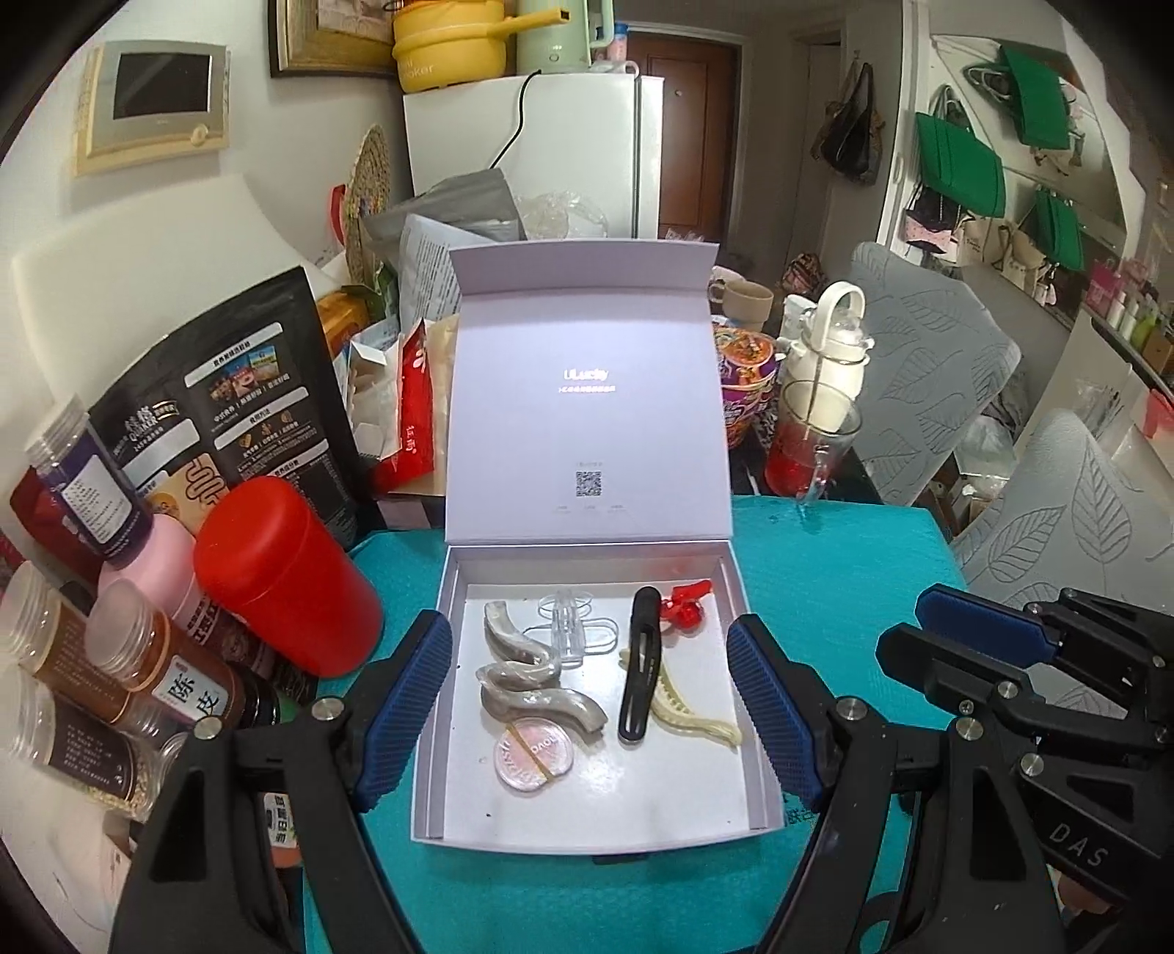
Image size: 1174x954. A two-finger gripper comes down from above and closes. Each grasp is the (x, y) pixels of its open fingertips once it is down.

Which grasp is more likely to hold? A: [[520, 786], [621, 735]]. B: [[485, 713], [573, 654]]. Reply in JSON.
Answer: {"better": "B", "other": "slips"}

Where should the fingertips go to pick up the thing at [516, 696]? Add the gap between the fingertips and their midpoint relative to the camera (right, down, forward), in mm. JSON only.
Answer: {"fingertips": [[481, 711], [573, 654]], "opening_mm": 79, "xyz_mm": [-40, 133, 301]}

